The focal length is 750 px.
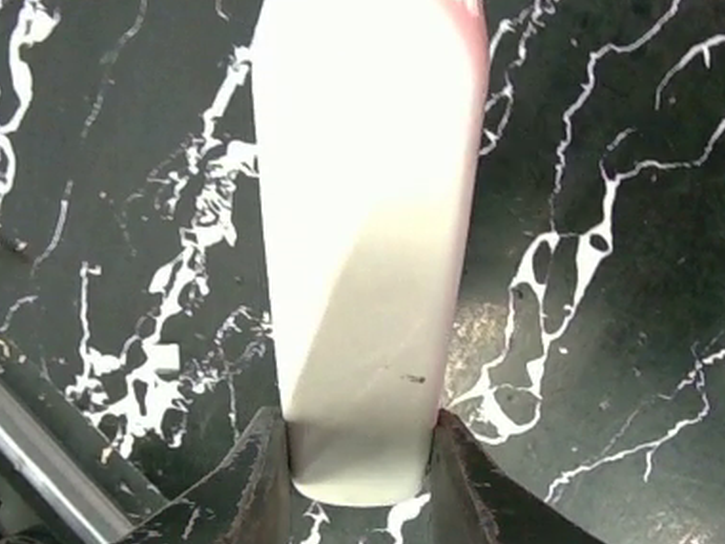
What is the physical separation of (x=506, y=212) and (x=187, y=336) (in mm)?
150

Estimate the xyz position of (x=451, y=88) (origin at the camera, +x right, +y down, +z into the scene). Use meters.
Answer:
(0.011, -0.022, 0.091)

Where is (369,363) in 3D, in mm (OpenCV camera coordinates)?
(1, 15, 118)

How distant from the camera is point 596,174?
0.811ft

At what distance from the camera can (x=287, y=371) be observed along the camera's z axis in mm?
123

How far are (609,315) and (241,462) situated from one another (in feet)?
0.55

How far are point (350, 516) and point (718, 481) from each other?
136 mm

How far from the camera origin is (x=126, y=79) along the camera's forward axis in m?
0.34

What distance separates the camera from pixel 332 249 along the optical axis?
10.4 cm

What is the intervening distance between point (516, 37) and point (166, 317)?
0.607 ft

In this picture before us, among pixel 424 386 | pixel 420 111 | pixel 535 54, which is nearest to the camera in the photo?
pixel 420 111

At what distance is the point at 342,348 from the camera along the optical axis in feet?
0.38

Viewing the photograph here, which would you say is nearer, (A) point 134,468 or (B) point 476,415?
(B) point 476,415

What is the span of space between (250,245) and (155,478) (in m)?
0.12

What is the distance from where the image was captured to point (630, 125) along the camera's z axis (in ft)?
0.79

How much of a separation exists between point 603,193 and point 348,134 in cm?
17.3

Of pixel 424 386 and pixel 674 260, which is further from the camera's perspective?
pixel 674 260

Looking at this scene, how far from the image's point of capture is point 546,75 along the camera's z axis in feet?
0.84

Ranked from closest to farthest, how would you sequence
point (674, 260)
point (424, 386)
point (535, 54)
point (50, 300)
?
1. point (424, 386)
2. point (674, 260)
3. point (535, 54)
4. point (50, 300)

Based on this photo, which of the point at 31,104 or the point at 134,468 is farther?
the point at 31,104

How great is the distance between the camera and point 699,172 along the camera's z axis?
0.763 feet

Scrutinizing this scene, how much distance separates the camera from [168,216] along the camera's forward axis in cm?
33.0

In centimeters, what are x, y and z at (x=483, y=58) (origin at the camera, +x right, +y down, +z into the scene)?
(1.5, -2.6, 9.3)
